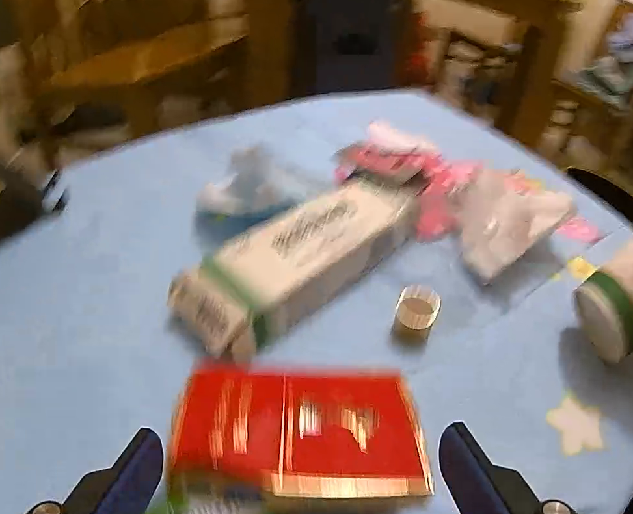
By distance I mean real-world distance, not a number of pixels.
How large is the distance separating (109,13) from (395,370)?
1238 millimetres

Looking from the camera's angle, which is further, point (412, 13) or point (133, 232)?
point (412, 13)

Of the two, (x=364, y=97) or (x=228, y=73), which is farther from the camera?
(x=228, y=73)

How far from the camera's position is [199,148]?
33.9 centimetres

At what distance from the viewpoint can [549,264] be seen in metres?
0.26

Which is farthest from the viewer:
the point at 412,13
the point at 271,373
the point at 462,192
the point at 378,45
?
the point at 412,13

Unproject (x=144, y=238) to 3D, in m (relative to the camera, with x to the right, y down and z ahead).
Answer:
(-0.111, -0.015, 0.242)

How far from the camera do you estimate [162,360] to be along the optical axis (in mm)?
175

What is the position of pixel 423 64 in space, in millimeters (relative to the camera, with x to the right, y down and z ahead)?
(638, -1173, 2137)

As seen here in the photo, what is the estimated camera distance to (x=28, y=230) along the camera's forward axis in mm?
245

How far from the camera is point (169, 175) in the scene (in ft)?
0.99

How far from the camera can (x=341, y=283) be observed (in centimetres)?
21.6

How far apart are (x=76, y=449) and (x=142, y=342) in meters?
0.06

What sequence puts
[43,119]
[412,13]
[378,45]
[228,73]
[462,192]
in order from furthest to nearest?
[412,13] → [378,45] → [228,73] → [43,119] → [462,192]

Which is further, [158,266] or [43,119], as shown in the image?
[43,119]

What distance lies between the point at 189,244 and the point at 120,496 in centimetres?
18.3

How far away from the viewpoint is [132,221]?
0.26 m

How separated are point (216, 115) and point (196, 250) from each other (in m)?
1.45

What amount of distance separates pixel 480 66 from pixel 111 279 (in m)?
1.98

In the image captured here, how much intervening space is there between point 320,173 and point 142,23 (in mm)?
1144

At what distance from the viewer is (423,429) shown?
0.16m

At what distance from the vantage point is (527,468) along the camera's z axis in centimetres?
14.7

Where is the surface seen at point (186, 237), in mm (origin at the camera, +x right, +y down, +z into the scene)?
(-82, -14, 244)
